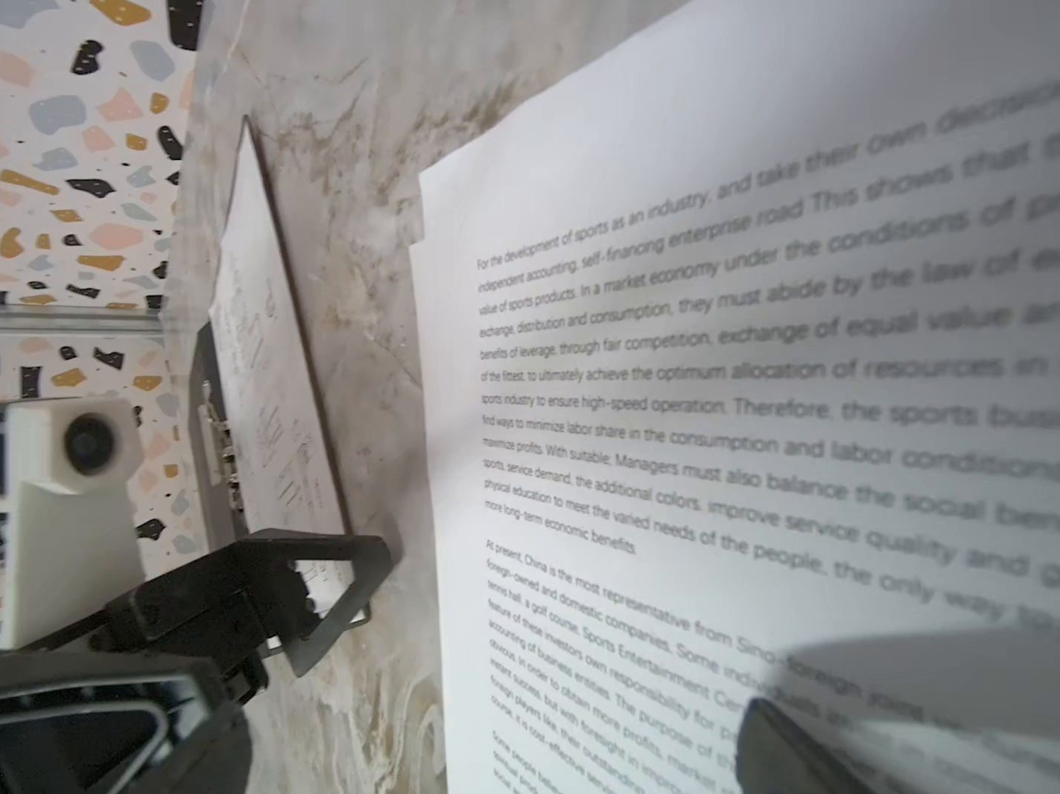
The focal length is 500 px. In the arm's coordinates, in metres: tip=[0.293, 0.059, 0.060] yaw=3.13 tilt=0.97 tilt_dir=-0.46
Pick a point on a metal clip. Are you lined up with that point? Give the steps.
Metal clip: pixel (220, 456)
Where the gripper would land if lowered straight down: (639, 649)
Offset right in the image ≈ -0.433 m
Offset up in the image ≈ 0.002 m
Image right, in the arm's axes = (cos(yaw), sin(yaw)) = (cos(3.13), sin(3.13)) = (-1.000, 0.012)
Image up, in the arm's axes = (-sin(yaw), cos(yaw)) = (-0.012, -1.000)
Move = offset right × image right + offset up × image up = -0.433 × (-1.000, 0.012) + 0.002 × (-0.012, -1.000) = (0.433, -0.007) m
Goal = tip + move = (0.293, 0.059) + (0.433, -0.007) = (0.726, 0.052) m
Distance to move = √(0.433² + (-0.007)²) = 0.433 m
Lined up (within 0.02 m)? 0.433 ≥ 0.02, so no
